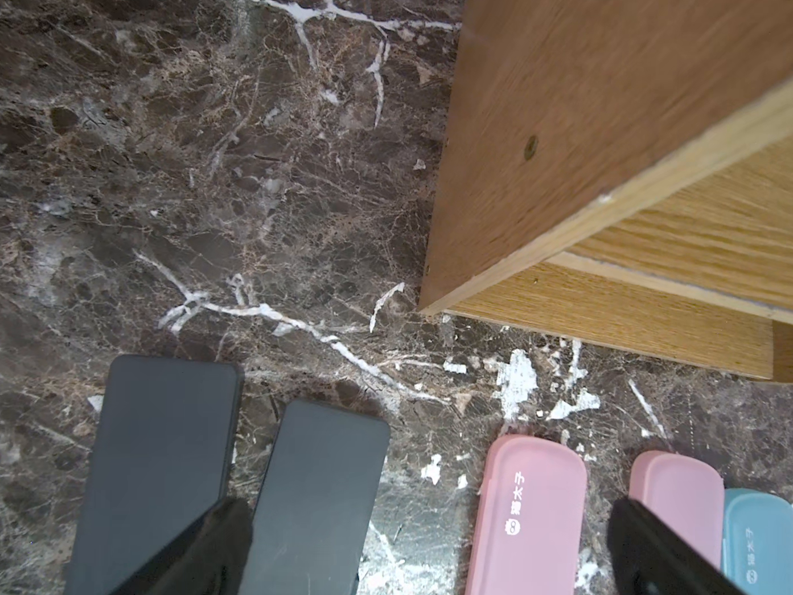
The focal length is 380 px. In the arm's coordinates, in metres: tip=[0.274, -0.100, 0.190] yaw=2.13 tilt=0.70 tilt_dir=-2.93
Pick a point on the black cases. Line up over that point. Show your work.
Black cases: pixel (153, 464)
Going straight down, the gripper lands at: (361, 433)
Gap right in the image ≈ -0.113 m
Gap up in the image ≈ -0.011 m
Image right, in the arm's axes = (cos(yaw), sin(yaw)) = (cos(2.13), sin(2.13)) = (-0.531, 0.848)
Image up, in the arm's axes = (-sin(yaw), cos(yaw)) = (-0.848, -0.531)
Move = gap right × image right + gap up × image up = -0.113 × (-0.531, 0.848) + (-0.011) × (-0.848, -0.531) = (0.069, -0.090) m
Goal = tip + move = (0.274, -0.100) + (0.069, -0.090) = (0.343, -0.190) m
Distance to move = √(0.069² + (-0.090)²) = 0.113 m
Lined up before the move (within 0.02 m)? 0.113 ≥ 0.02, so no
